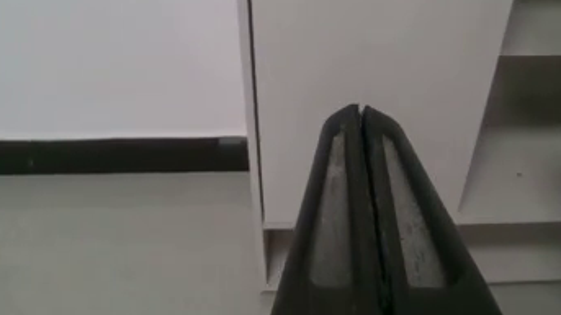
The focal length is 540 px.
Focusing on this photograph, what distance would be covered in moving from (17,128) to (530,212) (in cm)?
70.2

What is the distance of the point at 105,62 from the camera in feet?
2.380

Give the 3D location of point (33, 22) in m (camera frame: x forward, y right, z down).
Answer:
(0.693, -0.311, -0.173)

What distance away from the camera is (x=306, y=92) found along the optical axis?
0.480 meters

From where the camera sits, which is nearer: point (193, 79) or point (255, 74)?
point (255, 74)

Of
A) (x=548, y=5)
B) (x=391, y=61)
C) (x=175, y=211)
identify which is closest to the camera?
(x=391, y=61)

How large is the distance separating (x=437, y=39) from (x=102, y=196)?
1.795ft

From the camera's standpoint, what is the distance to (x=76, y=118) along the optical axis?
0.777 metres

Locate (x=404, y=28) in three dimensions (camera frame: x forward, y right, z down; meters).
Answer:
(0.444, 0.106, -0.110)

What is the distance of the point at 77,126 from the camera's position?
2.570ft

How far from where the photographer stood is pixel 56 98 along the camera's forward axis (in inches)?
29.83

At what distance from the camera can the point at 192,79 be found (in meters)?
0.739

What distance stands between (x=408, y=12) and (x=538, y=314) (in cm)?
45.1

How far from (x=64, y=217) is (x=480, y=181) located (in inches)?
22.36

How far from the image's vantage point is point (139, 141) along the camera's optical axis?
789 mm

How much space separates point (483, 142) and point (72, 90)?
0.563 m

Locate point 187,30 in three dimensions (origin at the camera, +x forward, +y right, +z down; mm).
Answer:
(696, -119, -166)

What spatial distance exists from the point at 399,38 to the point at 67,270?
52.6 cm

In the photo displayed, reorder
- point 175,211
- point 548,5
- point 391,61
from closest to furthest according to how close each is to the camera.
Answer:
point 391,61 → point 548,5 → point 175,211

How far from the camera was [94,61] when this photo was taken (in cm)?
72.4

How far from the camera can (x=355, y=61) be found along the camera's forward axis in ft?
1.518

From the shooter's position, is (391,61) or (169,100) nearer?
(391,61)
